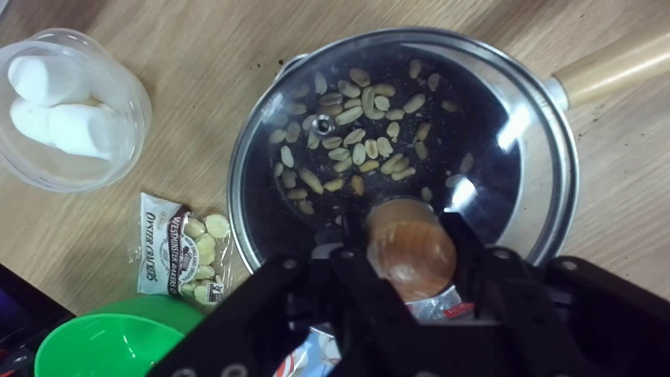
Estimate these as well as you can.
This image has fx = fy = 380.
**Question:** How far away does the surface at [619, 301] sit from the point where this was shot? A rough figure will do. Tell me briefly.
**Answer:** Somewhere near 10 cm.

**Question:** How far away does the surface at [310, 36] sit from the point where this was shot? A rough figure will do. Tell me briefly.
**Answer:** Somewhere near 26 cm.

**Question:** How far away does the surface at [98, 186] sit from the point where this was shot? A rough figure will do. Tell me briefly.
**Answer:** Somewhere near 24 cm.

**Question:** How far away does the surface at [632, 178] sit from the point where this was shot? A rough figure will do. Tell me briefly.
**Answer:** Somewhere near 30 cm.

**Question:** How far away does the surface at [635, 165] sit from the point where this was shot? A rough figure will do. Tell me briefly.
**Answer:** Somewhere near 29 cm.

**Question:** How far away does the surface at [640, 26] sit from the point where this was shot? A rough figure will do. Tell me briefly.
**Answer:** Somewhere near 25 cm.

